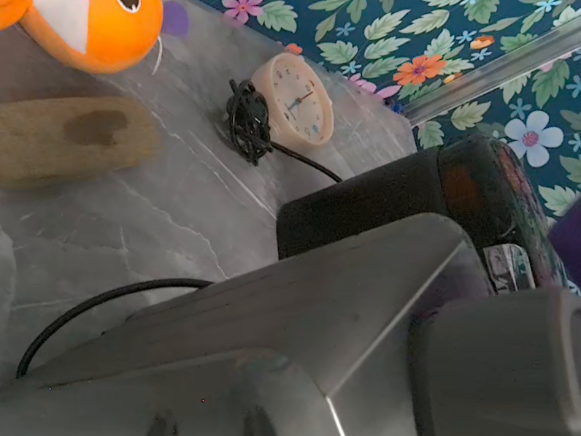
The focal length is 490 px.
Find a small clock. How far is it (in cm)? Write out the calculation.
Position in the image: (288, 83)
Opposite edges: (278, 54), (311, 145)
Apparent size = sqrt((311 - 278)^2 + (145 - 54)^2) = 97 px
Real size ≈ 12.0 cm
Distance from the camera = focal length * real size / apparent size = 490 * 12.0 / 97 = 60.6 cm
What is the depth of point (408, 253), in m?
0.193
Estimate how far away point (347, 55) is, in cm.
80.4
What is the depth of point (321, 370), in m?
0.133
